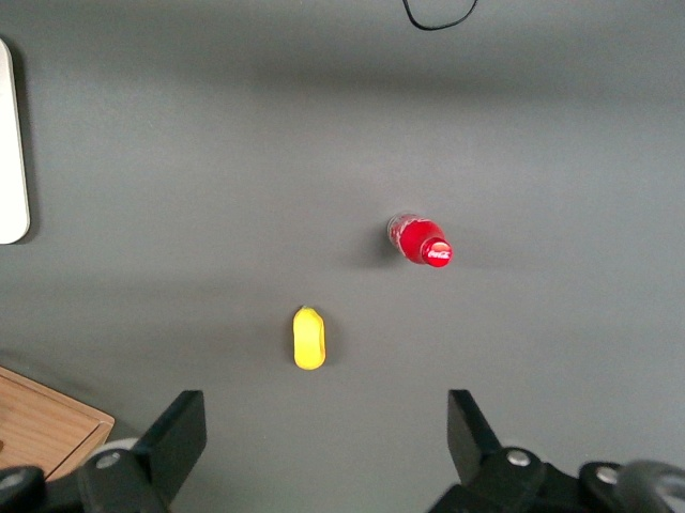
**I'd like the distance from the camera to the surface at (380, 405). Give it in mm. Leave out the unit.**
643

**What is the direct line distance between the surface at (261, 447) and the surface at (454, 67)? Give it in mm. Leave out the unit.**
610

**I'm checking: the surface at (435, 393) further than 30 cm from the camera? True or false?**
true

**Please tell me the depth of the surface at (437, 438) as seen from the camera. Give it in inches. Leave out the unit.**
26.6

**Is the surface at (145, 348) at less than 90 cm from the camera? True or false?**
true

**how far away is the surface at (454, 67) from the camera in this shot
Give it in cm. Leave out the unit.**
56.3

